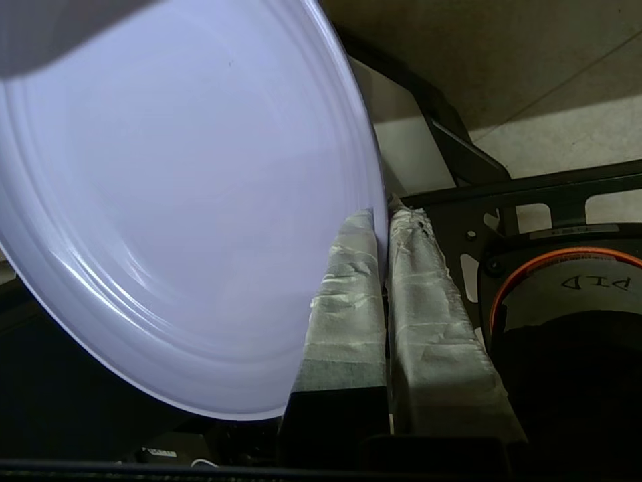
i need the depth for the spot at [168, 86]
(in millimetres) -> About 167 mm from the camera.
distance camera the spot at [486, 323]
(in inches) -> 9.8 in.
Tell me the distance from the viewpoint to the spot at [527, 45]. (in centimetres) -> 58.1 cm from the camera.
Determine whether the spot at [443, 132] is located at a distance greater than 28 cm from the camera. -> Yes
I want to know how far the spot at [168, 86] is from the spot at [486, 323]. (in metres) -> I'd say 0.207 m.
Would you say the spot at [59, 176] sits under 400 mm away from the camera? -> Yes
